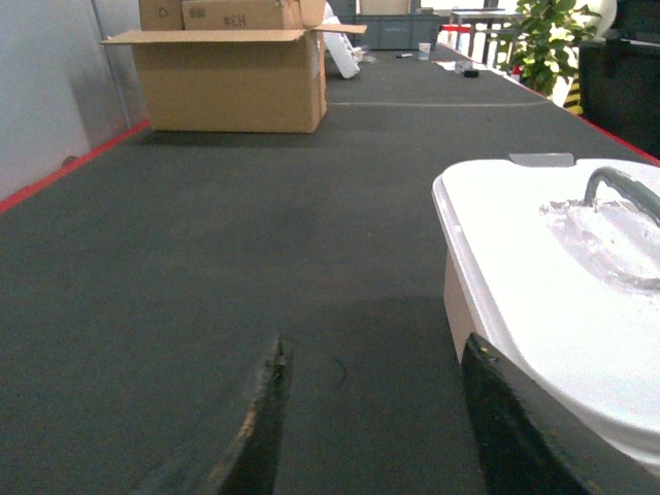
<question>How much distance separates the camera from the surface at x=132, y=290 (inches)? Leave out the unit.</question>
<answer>21.2</answer>
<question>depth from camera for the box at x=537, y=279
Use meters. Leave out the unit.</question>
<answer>0.264</answer>
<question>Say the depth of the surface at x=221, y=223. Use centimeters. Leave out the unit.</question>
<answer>69.9</answer>
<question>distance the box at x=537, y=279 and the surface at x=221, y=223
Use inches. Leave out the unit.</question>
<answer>21.6</answer>
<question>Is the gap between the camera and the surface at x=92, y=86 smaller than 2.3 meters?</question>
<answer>Yes.</answer>
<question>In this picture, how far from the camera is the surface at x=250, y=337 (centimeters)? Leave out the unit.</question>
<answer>45.7</answer>
